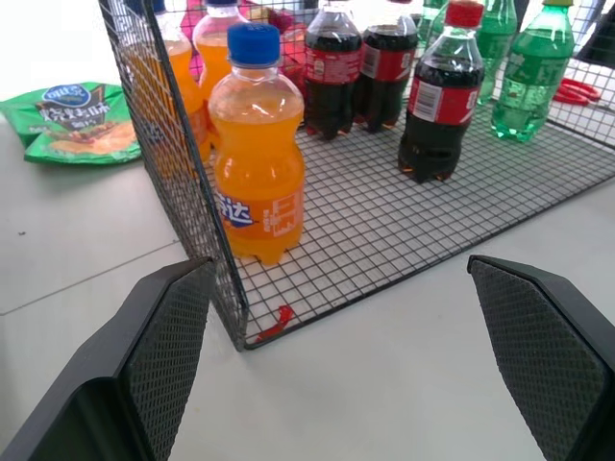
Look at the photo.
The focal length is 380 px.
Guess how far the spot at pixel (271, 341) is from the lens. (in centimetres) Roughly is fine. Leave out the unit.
24

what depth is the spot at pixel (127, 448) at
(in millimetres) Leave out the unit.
63

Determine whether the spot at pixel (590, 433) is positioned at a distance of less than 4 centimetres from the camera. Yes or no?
no

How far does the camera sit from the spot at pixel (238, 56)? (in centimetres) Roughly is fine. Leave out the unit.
20

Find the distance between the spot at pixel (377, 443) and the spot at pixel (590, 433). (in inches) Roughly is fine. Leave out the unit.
6

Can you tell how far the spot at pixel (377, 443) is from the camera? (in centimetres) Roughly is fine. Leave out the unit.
19

